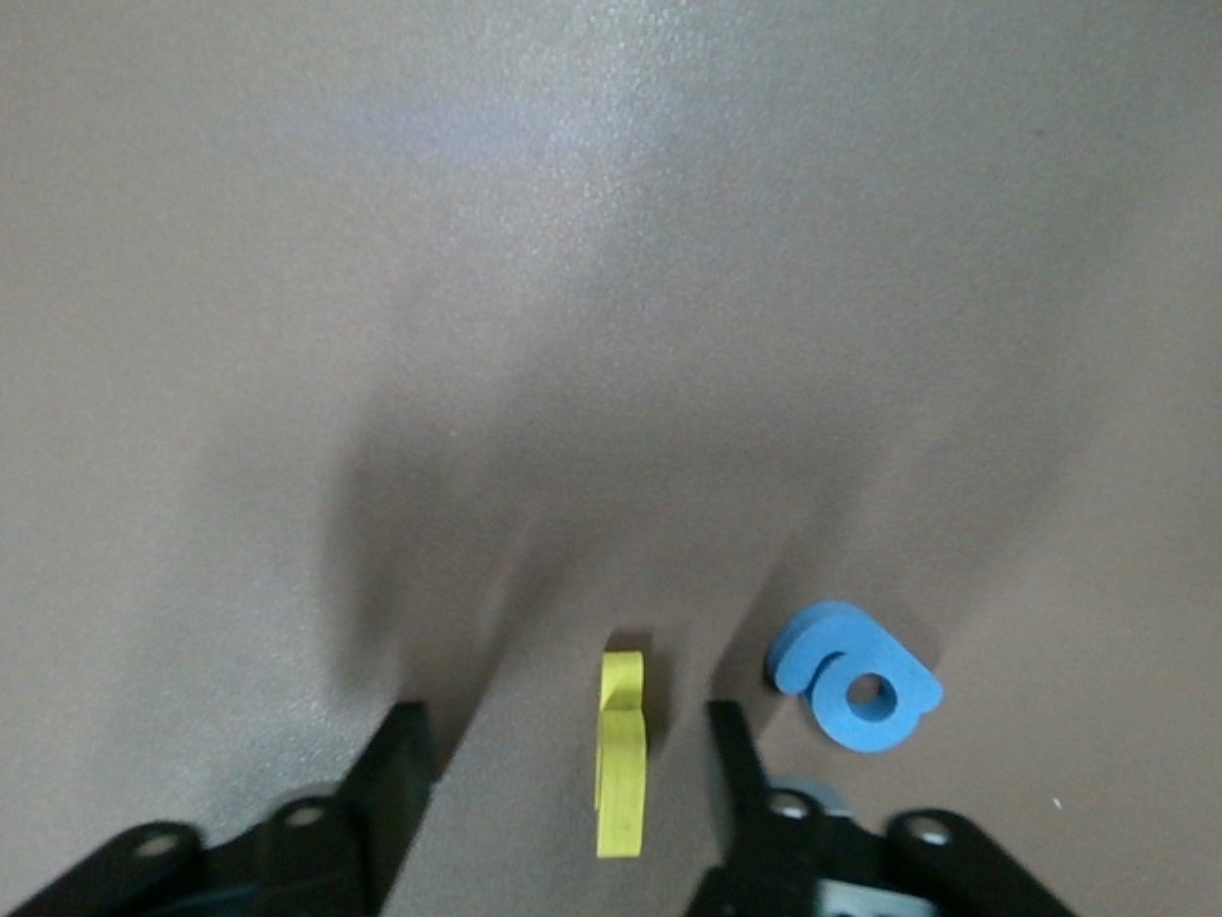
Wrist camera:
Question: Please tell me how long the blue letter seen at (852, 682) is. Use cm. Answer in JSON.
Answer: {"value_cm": 3.5}

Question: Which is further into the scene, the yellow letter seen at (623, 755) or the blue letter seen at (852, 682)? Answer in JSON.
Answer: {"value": "blue letter"}

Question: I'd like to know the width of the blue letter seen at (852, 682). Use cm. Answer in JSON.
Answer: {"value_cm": 2.3}

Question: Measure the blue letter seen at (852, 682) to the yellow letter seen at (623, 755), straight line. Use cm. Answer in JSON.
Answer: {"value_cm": 5.4}

